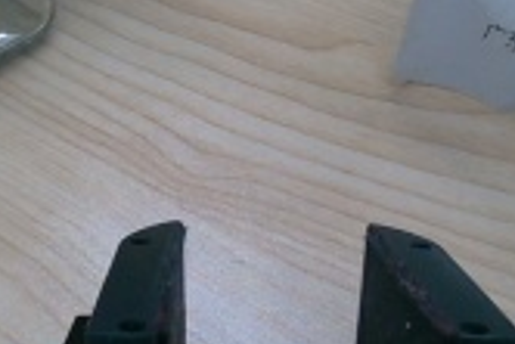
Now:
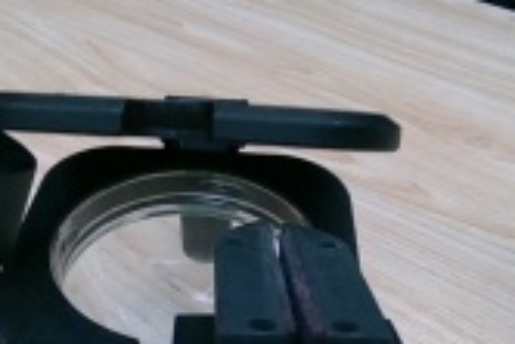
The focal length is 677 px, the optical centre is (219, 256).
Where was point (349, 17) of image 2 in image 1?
out of view
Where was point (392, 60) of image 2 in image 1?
out of view
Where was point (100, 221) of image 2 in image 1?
out of view
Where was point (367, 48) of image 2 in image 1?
out of view
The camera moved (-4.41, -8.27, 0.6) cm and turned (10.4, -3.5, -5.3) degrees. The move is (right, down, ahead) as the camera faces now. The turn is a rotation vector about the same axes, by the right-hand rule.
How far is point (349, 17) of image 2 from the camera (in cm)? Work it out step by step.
Match in image 1: out of view, so can't triangulate
Depth by eye ≈ 44.5 cm
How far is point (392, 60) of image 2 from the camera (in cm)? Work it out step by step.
Match in image 1: out of view, so can't triangulate
Depth by eye ≈ 39.9 cm
